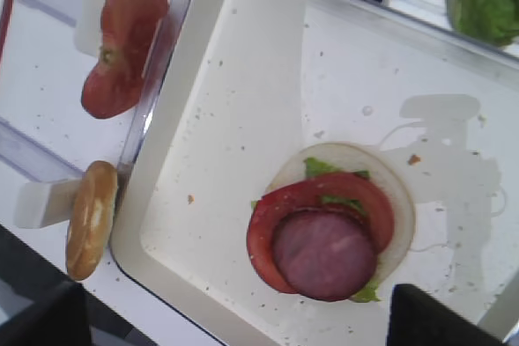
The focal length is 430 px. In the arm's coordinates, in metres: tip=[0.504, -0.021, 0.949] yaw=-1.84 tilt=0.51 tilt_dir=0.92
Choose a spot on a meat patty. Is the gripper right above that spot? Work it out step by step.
Meat patty: at (323, 254)
Going straight down, the gripper lands at: (353, 212)
Offset right in the picture ≈ -0.013 m
Offset up in the picture ≈ -0.024 m
Picture right, in the arm's axes = (cos(yaw), sin(yaw)) = (cos(-1.84), sin(-1.84)) = (-0.266, -0.964)
Picture up, in the arm's axes = (-sin(yaw), cos(yaw)) = (0.964, -0.266)
Move = offset right · picture right + offset up · picture up = -0.013 · (-0.266, -0.964) + (-0.024) · (0.964, -0.266) = (-0.020, 0.019) m
New position = tip + move = (0.504, -0.021) + (-0.020, 0.019) = (0.484, -0.002) m
Length of the move = √((-0.020)² + 0.019²) = 0.028 m
Lined up (within 0.02 m)? 0.028 ≥ 0.02, so no
